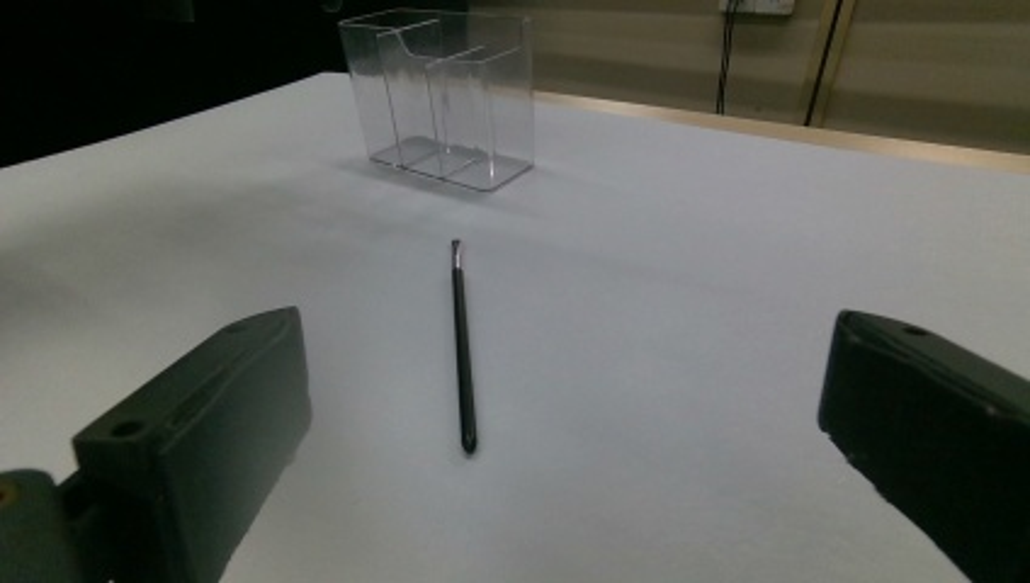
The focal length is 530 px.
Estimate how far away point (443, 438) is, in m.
0.19
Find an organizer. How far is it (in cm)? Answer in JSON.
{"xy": [440, 98], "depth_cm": 33.4}
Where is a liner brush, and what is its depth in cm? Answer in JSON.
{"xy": [462, 348], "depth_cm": 22.6}
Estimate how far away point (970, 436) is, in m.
0.06
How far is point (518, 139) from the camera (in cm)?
36.3
